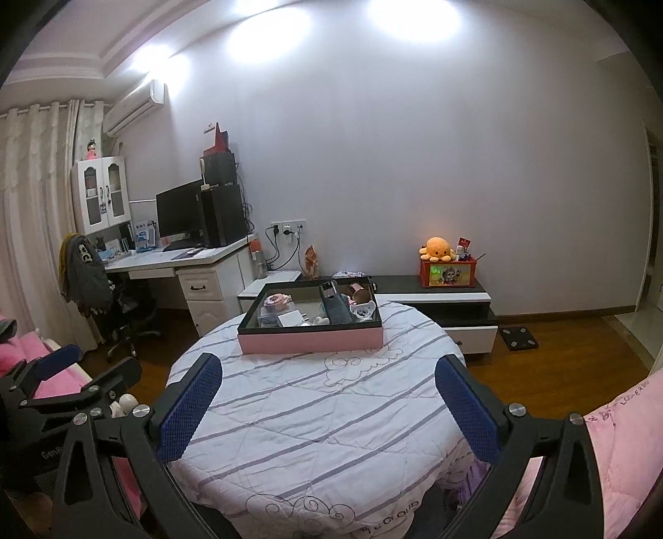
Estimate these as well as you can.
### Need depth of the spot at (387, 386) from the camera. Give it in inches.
The estimated depth of the spot at (387, 386) from the camera is 14.7 in.

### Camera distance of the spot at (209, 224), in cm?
Relative to the camera, the spot at (209, 224) sits at a depth of 141.2 cm.

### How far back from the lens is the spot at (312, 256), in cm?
Relative to the camera, the spot at (312, 256) sits at a depth of 162.7 cm.

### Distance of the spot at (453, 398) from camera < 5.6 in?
Yes

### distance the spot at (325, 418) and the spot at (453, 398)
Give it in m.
The distance of the spot at (325, 418) from the spot at (453, 398) is about 0.282 m.

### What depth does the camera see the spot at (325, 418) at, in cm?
Seen from the camera, the spot at (325, 418) lies at a depth of 32.9 cm.

